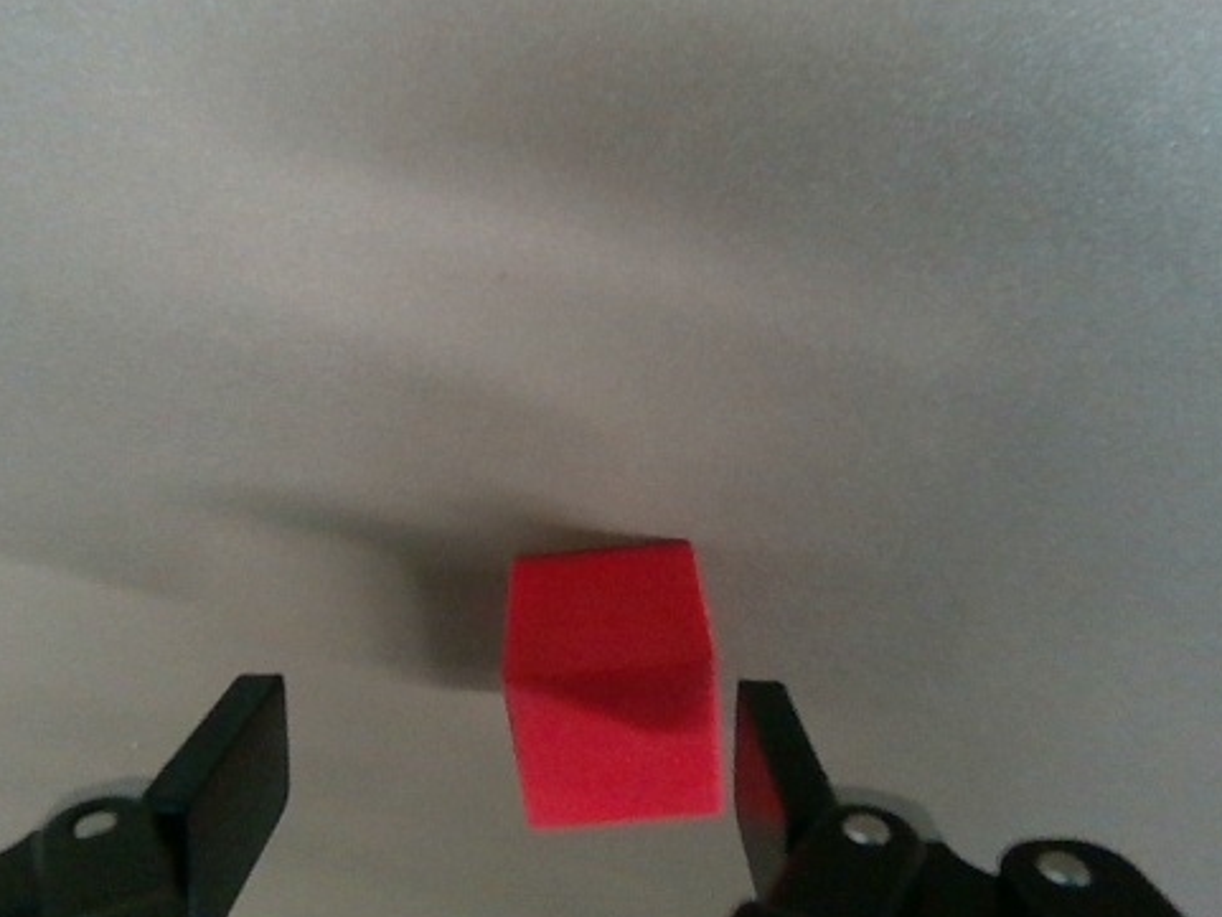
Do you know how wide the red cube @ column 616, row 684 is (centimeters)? Best guess: 3.3 centimeters.
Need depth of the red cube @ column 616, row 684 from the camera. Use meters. The red cube @ column 616, row 684 sits about 0.151 meters away.
